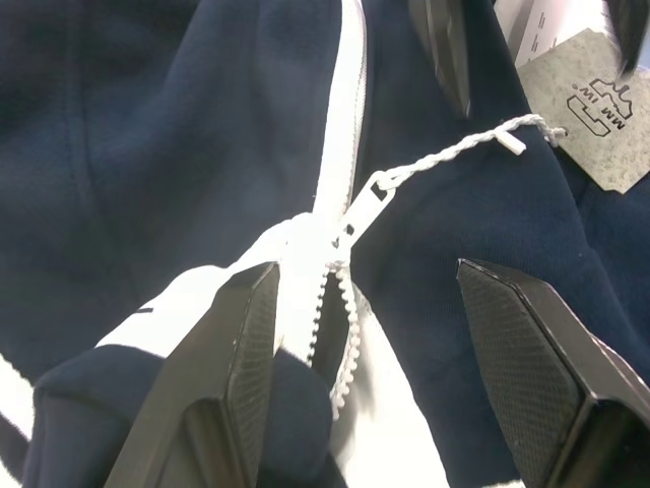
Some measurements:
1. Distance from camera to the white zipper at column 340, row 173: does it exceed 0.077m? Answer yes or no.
yes
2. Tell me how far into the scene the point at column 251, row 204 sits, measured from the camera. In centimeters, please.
14.1cm
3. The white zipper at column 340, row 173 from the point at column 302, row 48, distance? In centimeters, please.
5.4cm
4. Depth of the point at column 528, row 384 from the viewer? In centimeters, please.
7.0cm
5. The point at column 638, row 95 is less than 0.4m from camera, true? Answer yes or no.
yes
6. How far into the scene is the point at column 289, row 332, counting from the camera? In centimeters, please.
10.5cm
